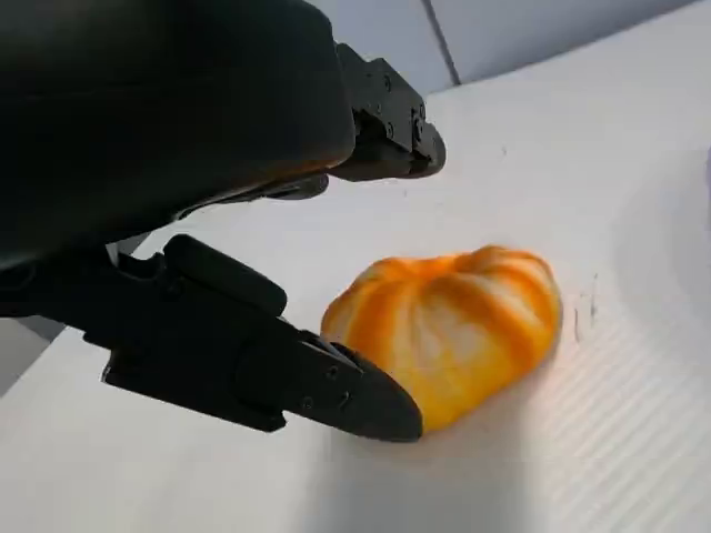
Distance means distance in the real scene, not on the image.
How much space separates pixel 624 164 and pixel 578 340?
0.12 meters

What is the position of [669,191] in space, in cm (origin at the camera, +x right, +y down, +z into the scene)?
(15.1, -3.8, 21.2)

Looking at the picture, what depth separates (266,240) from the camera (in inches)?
15.15

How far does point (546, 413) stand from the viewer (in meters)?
0.16

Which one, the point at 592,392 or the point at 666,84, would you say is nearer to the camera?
the point at 592,392

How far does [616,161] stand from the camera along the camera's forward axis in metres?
0.25

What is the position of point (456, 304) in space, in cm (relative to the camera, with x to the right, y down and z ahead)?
(3.6, 1.4, 16.6)

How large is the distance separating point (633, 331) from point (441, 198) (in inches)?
6.30

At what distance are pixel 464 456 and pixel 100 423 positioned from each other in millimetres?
249

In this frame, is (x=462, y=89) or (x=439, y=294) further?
(x=462, y=89)

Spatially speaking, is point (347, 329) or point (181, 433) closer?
point (347, 329)

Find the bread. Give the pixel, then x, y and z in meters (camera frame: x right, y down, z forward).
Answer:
(456, 327), at (0.035, 0.022, 0.163)

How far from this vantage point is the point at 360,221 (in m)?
0.33

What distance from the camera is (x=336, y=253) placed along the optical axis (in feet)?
1.02

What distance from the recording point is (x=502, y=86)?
38.8 cm

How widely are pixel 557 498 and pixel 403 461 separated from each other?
0.06 meters

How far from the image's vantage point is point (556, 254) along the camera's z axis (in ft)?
0.70

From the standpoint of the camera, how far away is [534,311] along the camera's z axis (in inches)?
6.52
